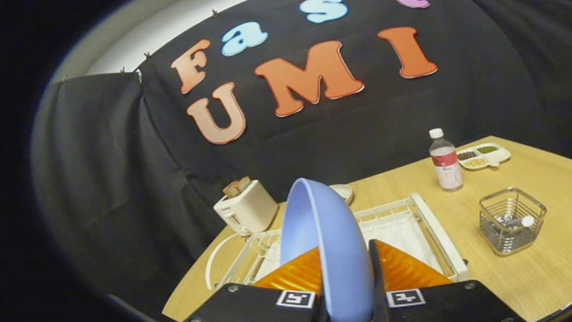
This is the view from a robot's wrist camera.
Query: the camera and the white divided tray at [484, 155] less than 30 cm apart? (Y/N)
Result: N
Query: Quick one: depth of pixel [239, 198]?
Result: 64.8 cm
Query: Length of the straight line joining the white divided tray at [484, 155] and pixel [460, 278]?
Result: 48.1 cm
